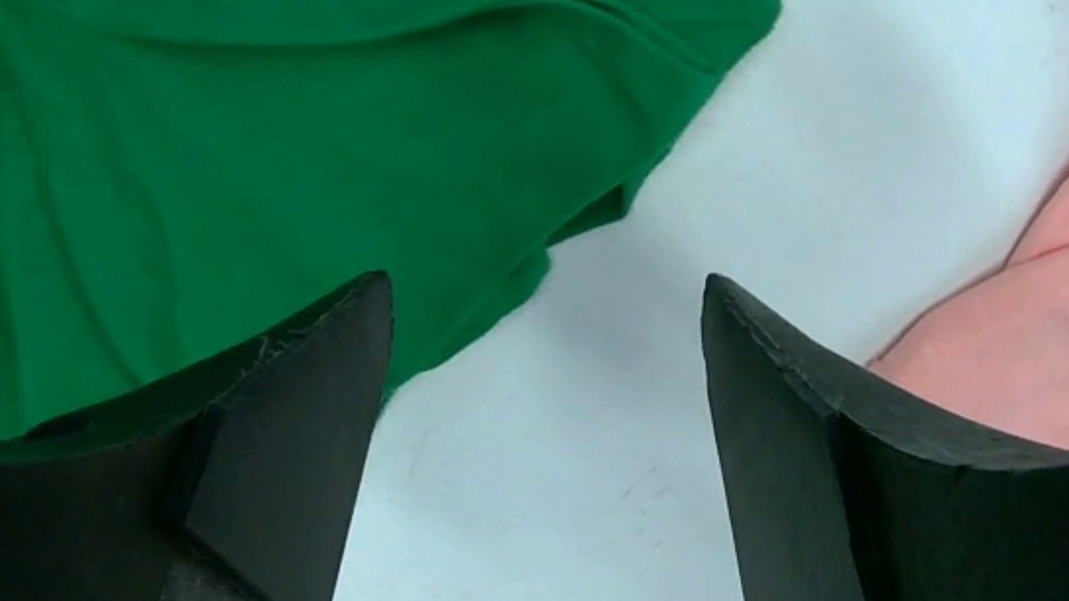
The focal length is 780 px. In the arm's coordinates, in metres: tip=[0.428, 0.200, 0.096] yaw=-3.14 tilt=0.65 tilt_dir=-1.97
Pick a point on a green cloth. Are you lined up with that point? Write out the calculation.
Green cloth: at (305, 8)
Going straight down, the gripper lands at: (484, 197)
Offset right in the picture ~ -0.042 m
Offset up in the picture ~ 0.051 m
Picture right, in the arm's axes = (cos(yaw), sin(yaw)) = (cos(-3.14), sin(-3.14)) = (-1.000, -0.002)
Picture up, in the arm's axes = (-sin(yaw), cos(yaw)) = (0.002, -1.000)
Move = offset right * picture right + offset up * picture up = -0.042 * (-1.000, -0.002) + 0.051 * (0.002, -1.000) = (0.042, -0.051) m
Target = tip + move = (0.428, 0.200) + (0.042, -0.051) = (0.470, 0.149) m
Distance to move = sqrt(0.042**2 + (-0.051)**2) = 0.066 m
Lined up (within 0.02 m)? 0.066 >= 0.02, so no
